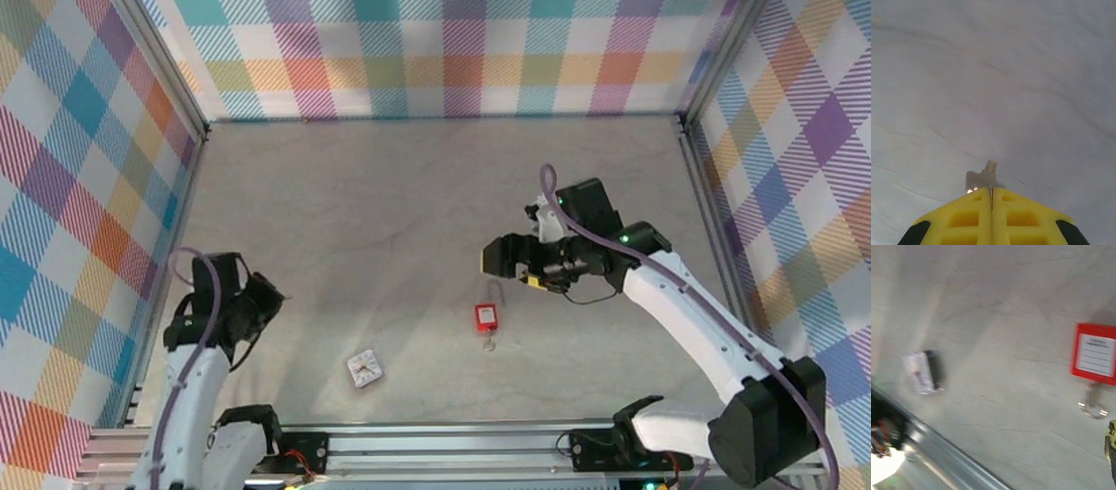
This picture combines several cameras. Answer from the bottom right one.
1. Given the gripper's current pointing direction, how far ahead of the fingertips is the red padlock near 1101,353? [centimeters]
Roughly 11.8 cm.
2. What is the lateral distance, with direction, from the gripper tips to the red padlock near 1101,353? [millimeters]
102 mm to the right.
